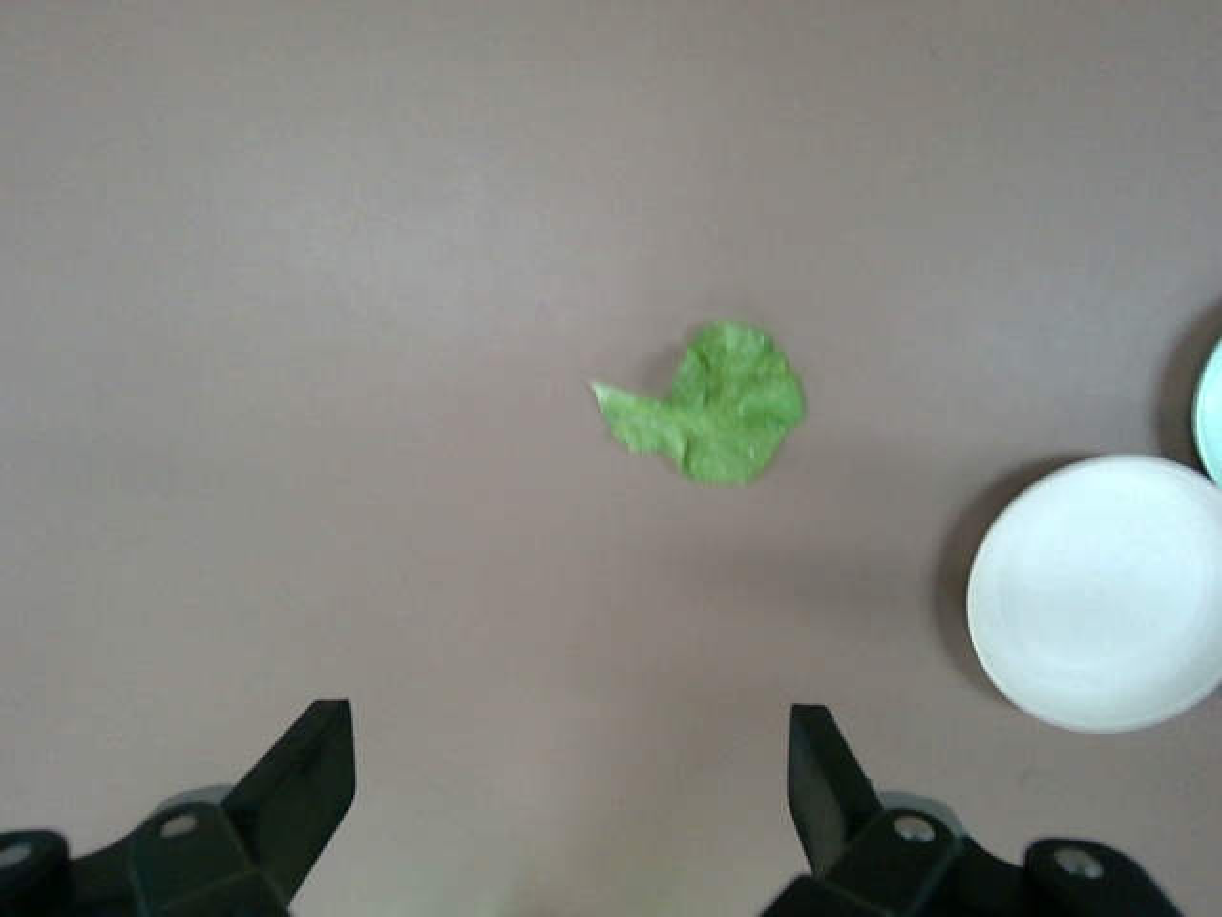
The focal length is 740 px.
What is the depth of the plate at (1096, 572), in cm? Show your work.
Actual size ≈ 22.5 cm
Edges: (1094, 459), (1094, 730)
Size in pixels = 730 - 459 = 271 px
Depth = focal length × actual size / size in pixels = 740 × 22.5 / 271 = 61.4 cm
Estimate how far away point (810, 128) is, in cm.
57.0
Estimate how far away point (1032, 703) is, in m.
0.603
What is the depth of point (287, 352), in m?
0.619
